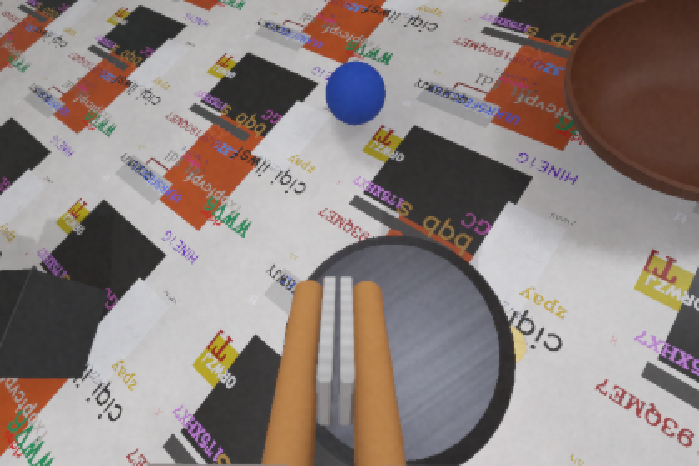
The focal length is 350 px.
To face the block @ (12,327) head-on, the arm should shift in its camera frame down.
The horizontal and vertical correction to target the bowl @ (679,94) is 8.7 inches to the right and 0.5 inches up.
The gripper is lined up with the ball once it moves 0.4 inches to the right and 0.5 inches up.
